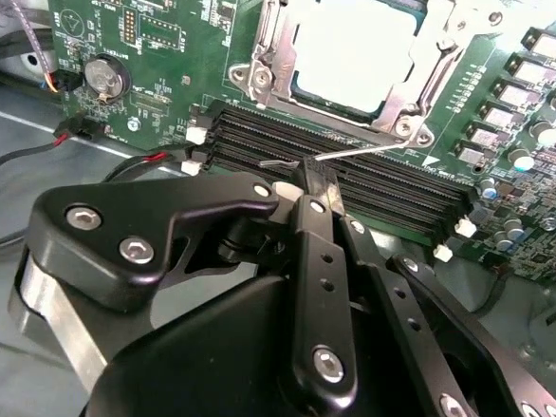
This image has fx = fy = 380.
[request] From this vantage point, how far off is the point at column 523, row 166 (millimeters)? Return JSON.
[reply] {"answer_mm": 170}
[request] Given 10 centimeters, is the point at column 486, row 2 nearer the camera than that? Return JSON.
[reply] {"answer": false}
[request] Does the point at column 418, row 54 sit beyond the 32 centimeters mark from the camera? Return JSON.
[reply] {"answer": false}
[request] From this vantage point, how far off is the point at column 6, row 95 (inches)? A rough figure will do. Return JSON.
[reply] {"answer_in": 9}
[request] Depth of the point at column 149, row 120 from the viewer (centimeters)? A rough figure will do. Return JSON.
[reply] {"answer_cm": 21}
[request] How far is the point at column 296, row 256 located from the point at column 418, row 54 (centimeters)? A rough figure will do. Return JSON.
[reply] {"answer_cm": 11}
